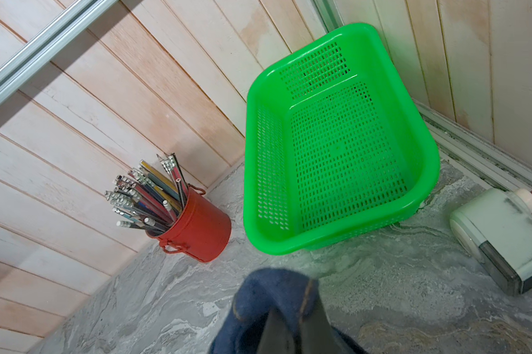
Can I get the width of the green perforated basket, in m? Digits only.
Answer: 0.267
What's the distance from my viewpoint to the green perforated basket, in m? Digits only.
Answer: 0.543
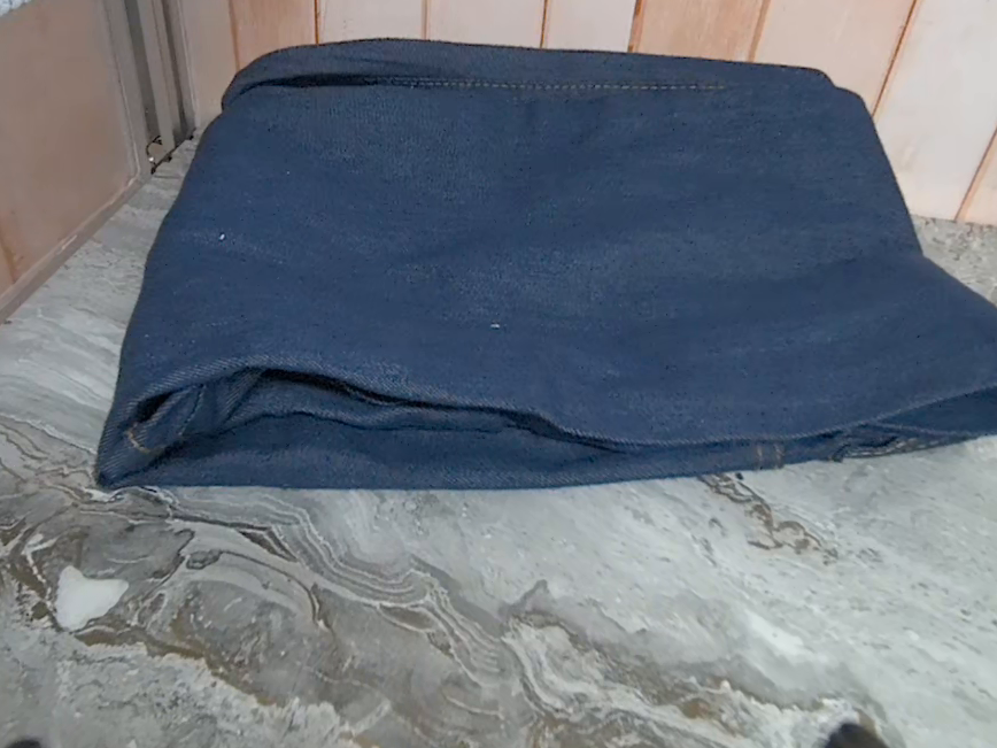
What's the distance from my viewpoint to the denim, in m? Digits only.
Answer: 0.308
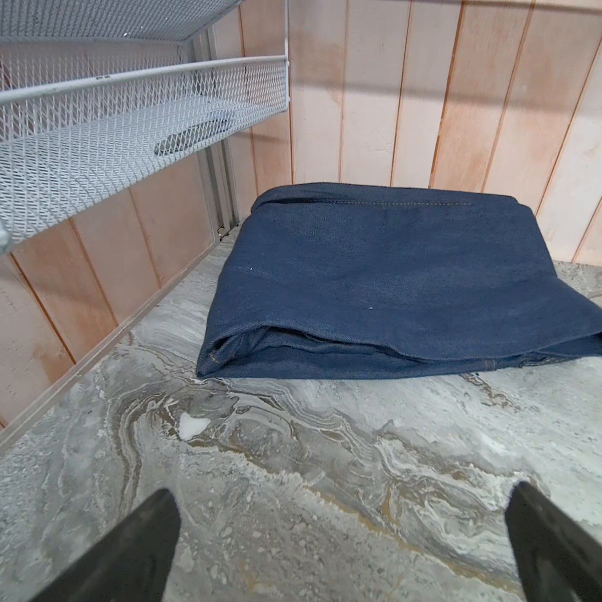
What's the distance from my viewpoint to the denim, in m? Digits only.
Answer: 0.308
